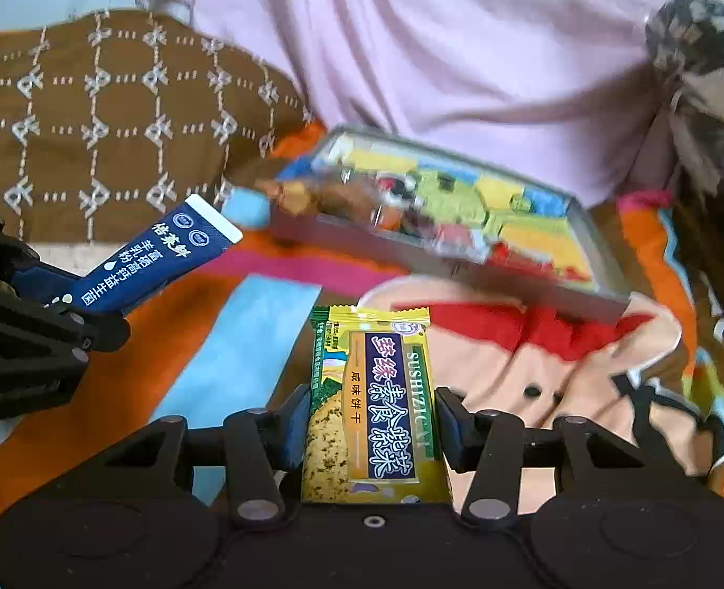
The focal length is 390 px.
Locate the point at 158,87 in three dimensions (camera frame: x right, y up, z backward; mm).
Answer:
(-224, 227, -348)

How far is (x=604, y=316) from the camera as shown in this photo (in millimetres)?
326

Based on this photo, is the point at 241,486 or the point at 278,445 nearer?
the point at 241,486

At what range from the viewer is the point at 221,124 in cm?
38.0

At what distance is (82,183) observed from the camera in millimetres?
294

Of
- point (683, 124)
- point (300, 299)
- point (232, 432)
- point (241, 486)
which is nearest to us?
point (241, 486)

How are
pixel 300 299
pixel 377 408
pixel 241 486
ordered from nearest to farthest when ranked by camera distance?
pixel 241 486 → pixel 377 408 → pixel 300 299

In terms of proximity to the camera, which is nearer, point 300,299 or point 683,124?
point 300,299

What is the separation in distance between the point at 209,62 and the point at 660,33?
1.810ft

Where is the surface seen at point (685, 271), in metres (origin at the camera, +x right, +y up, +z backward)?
(0.406, 0.031, -0.372)

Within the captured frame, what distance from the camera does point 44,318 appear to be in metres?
0.098

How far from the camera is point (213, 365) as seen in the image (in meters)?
0.257

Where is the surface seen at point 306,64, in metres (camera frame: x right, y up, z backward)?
(-0.079, 0.317, -0.476)

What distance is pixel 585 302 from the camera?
1.060 feet

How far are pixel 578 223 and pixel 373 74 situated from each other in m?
0.343

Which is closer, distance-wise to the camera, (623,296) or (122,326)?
(122,326)

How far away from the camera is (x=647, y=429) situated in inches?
8.79

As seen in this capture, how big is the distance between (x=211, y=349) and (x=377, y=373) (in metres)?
0.168

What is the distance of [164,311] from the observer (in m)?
0.272

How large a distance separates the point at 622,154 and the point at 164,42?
2.196ft

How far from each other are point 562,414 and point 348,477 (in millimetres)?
213

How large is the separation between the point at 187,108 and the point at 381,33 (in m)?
0.295

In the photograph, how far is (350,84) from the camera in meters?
0.497
